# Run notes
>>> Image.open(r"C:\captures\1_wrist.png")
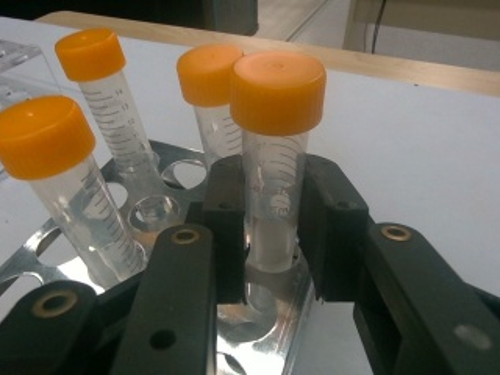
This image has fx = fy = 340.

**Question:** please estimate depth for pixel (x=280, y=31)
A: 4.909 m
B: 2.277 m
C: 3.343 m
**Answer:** B: 2.277 m

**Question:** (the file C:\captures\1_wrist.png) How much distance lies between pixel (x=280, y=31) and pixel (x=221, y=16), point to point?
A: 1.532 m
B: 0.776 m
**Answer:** B: 0.776 m

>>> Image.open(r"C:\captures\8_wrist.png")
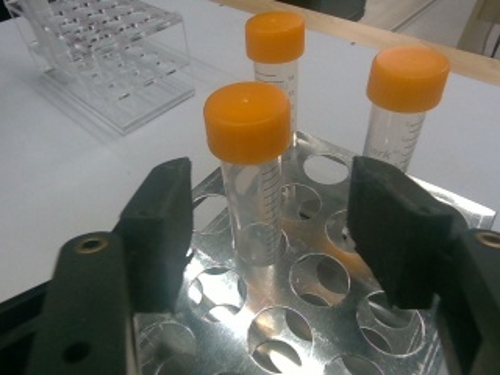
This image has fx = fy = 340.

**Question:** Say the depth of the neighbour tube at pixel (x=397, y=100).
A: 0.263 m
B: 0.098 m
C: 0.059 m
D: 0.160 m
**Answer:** B: 0.098 m

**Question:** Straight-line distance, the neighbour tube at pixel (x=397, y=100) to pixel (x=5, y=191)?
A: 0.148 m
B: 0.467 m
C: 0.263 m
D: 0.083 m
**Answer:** C: 0.263 m

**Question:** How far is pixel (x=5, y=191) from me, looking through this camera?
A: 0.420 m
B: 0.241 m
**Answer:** B: 0.241 m

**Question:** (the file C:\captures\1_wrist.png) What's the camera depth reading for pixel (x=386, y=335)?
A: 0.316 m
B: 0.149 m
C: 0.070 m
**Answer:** C: 0.070 m

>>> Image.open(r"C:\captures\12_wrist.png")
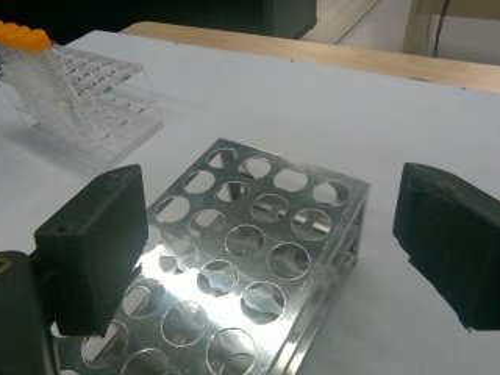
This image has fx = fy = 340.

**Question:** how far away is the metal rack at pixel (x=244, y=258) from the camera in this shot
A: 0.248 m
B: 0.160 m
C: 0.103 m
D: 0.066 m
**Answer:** B: 0.160 m

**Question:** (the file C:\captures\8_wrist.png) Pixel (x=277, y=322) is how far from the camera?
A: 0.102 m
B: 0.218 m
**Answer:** A: 0.102 m

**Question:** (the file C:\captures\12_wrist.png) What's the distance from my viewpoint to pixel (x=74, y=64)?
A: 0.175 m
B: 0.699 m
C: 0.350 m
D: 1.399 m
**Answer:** C: 0.350 m

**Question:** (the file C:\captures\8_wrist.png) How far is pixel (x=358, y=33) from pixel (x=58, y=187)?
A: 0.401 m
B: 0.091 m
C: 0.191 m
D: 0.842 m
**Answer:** A: 0.401 m

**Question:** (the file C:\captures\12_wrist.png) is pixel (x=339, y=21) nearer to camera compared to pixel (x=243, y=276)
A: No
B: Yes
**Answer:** A: No

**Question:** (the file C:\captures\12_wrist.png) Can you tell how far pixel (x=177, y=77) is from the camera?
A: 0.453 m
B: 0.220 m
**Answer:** A: 0.453 m

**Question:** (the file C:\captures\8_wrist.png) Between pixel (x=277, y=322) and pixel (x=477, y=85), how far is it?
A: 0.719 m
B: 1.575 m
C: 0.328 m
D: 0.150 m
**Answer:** C: 0.328 m

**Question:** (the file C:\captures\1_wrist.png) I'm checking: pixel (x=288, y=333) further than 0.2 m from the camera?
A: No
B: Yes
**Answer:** A: No

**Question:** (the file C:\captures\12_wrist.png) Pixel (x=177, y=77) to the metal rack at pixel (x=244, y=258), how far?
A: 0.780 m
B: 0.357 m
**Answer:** B: 0.357 m

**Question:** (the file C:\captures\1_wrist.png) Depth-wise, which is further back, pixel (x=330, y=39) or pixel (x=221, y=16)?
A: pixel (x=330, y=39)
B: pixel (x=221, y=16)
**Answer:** A: pixel (x=330, y=39)

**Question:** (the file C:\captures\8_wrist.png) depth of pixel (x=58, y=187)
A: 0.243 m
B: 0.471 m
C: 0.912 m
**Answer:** A: 0.243 m

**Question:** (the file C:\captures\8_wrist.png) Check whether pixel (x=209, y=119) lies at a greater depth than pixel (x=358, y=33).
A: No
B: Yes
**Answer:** A: No

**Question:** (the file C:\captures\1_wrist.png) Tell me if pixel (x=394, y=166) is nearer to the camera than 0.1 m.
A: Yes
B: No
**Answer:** B: No

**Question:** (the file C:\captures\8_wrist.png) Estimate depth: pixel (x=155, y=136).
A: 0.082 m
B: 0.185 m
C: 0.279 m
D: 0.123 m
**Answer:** C: 0.279 m

